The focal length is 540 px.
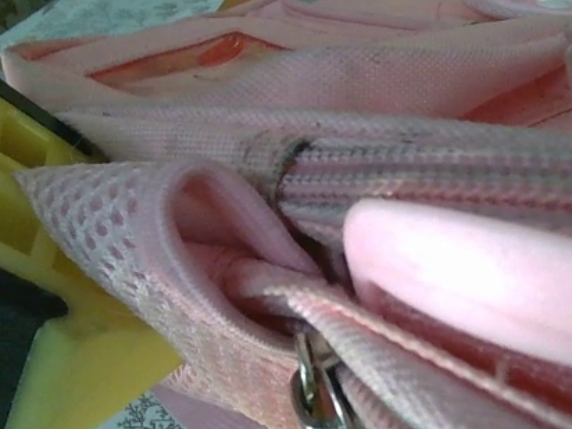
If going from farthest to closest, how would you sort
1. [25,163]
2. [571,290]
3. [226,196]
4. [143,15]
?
1. [143,15]
2. [25,163]
3. [226,196]
4. [571,290]

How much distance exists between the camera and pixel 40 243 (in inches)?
3.08

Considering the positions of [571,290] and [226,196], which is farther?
[226,196]

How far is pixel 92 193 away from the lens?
7.3cm

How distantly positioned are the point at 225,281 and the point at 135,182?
0.018 m

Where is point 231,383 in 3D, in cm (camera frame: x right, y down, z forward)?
(-0.9, 2.7, 8.6)

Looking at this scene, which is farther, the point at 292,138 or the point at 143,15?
the point at 143,15

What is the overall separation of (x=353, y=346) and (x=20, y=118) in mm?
74

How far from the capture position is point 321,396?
0.223 feet

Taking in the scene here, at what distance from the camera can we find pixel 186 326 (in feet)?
0.246

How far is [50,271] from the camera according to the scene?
76mm

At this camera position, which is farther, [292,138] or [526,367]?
[292,138]

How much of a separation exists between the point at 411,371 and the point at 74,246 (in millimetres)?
48

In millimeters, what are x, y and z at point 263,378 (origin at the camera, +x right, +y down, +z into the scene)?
(-3, 24, 80)

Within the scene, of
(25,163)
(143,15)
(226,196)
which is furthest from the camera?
(143,15)

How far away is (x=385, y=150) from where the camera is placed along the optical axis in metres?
0.074

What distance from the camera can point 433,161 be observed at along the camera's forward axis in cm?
6.9

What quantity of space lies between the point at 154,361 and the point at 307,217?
39 millimetres

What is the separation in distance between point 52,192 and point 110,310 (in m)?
0.018

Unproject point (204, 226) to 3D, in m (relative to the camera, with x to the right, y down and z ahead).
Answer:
(-0.011, 0.002, 0.077)

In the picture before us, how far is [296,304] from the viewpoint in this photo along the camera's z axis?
70mm

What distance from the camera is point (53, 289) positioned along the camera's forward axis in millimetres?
74
